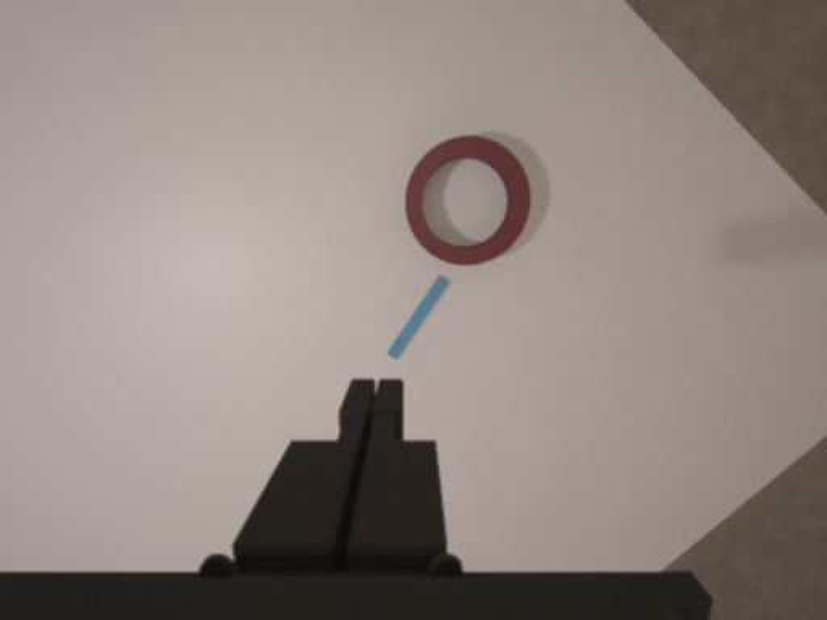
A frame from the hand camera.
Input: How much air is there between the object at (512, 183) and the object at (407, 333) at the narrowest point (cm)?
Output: around 1.6 cm
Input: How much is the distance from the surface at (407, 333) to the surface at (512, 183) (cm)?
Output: around 16.3 cm
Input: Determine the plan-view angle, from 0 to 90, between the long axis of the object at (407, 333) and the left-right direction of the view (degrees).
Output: around 57 degrees
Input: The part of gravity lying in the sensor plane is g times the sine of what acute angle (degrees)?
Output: around 14 degrees
